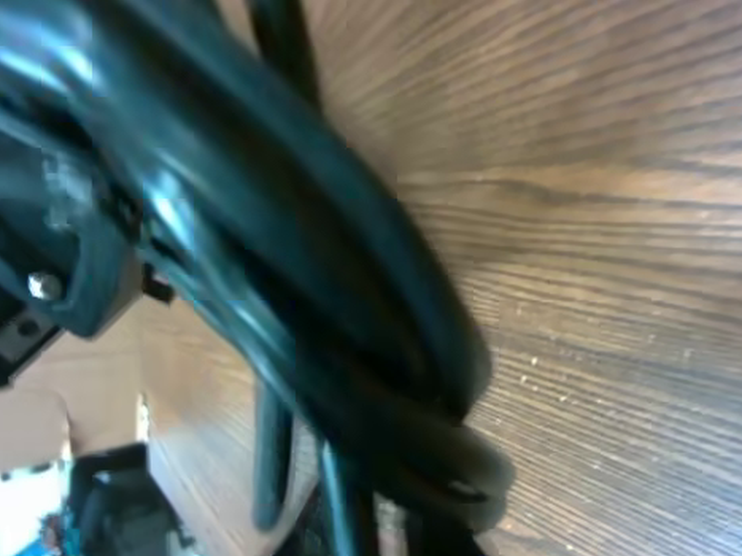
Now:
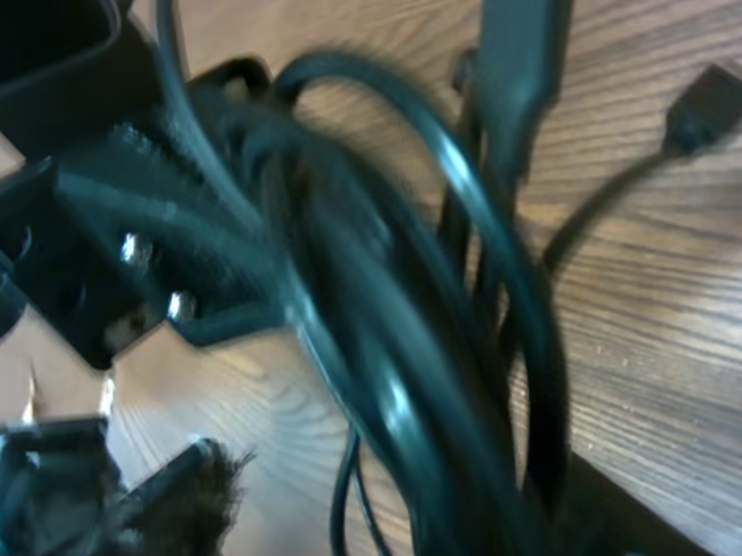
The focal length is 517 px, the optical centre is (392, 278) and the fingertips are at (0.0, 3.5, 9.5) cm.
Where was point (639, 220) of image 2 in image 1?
[684, 168]
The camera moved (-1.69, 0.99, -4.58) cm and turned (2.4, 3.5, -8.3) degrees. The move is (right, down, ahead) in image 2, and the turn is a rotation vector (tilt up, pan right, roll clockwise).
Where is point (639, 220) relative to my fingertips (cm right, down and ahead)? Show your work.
Same point in image 1: (684, 168)
Lens distortion: small
Without the rotation = (684, 168) rotated by (-2.4, -3.5, 8.3) degrees = (653, 233)
Disparity in x = 653 - 639 = 14 px
Pixels from centre = 653 - 392 = 261 px
Depth = (focal length · move right - pixels from centre · move ahead) / disparity = (517 · (-1.69) - 261 · (-4.58)) / 14 = (-873.73 - (-1195.38)) / 14 = 321.65 / 14 = 23.0 cm
Right of the camera = (x - centre x) · depth / focal length = (639 - 392) · 23.0 / 517 = 11.0 cm
Down from the camera = (y - centre y) · depth / focal length = (220 - 278) · 23.0 / 517 = -2.6 cm
Offset = (right, down, depth) - fingertips = (11.0, -2.6, 23.0) - (0.0, 3.5, 9.5) = (11.0, -6.1, 13.5) cm
Would closing now pinch that exact spot? no
